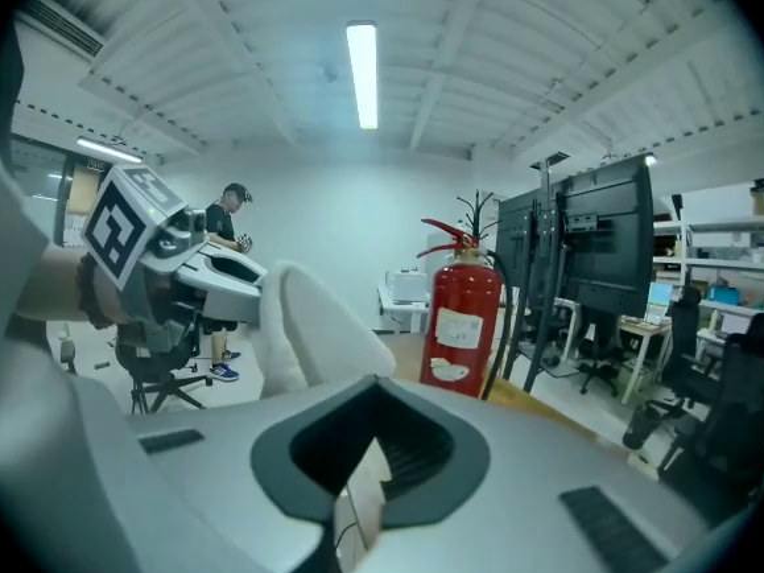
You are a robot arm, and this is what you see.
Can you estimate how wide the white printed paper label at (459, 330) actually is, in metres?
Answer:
About 0.071 metres
